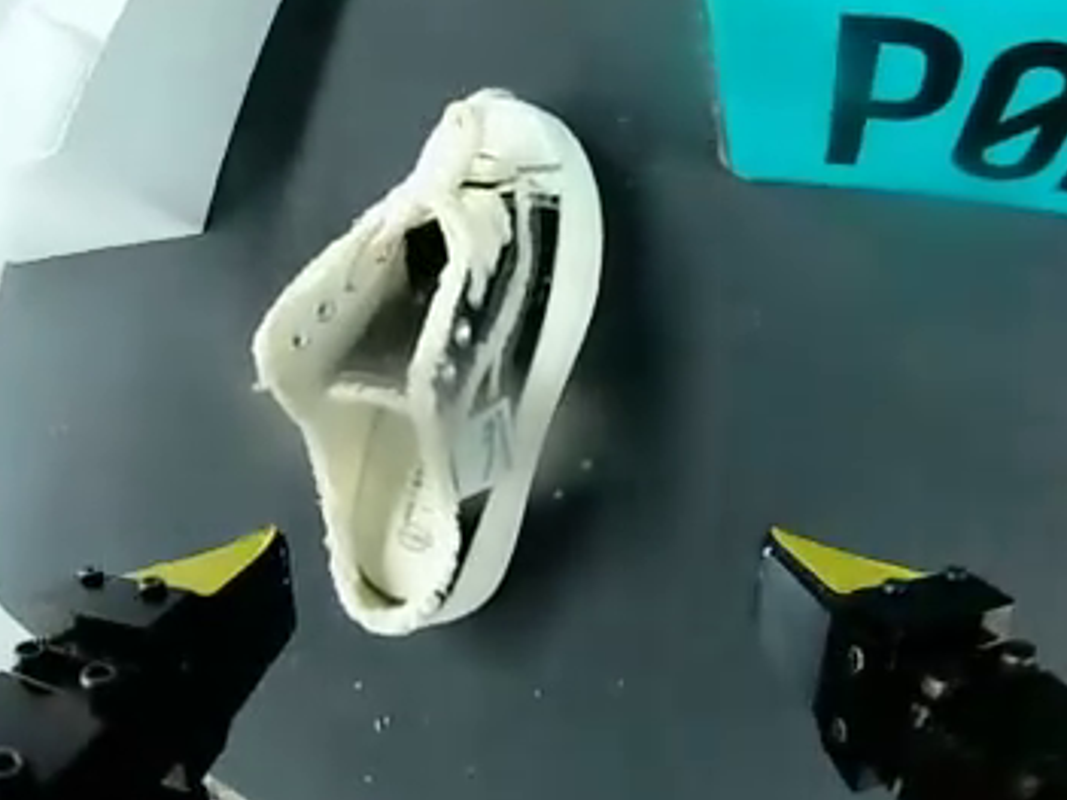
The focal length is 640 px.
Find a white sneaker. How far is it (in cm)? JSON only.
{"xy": [393, 299], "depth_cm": 28.9}
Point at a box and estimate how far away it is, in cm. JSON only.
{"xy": [873, 68], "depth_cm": 19.3}
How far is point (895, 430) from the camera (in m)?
0.246
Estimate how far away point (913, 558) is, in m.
0.227
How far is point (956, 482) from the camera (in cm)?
22.9
